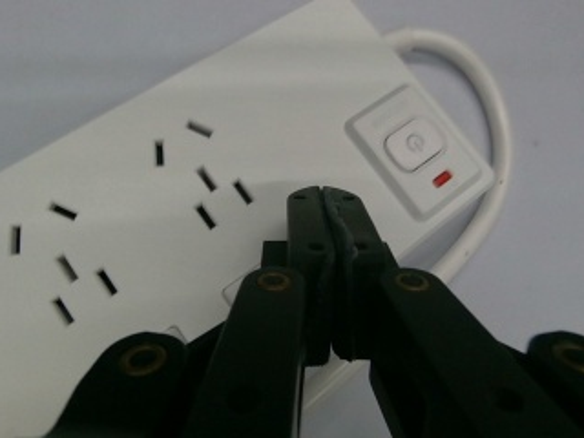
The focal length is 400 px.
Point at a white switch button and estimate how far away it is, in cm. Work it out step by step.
Position in the image: (415, 141)
Endpoints: (402, 126), (427, 162)
Size in pixels = √((427 − 402)² + (162 − 126)²) = 44 px
True size ≈ 1.3 cm
Depth = focal length × true size / size in pixels = 400 × 1.3 / 44 = 11.8 cm
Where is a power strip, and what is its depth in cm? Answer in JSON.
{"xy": [90, 250], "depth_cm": 10.5}
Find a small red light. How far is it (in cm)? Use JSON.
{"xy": [446, 176], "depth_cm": 11.9}
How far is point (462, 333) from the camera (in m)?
0.062
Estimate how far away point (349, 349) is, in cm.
7.9
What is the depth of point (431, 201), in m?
0.117
